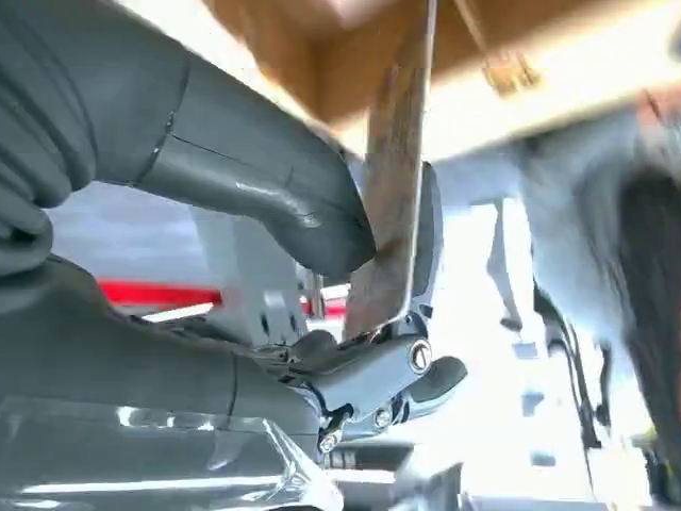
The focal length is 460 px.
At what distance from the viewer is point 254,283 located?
1.142m

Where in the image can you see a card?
(395, 181)

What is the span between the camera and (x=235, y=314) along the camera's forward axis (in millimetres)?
1128

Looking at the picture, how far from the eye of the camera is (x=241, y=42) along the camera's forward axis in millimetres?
217

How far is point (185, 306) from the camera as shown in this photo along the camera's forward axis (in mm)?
1127
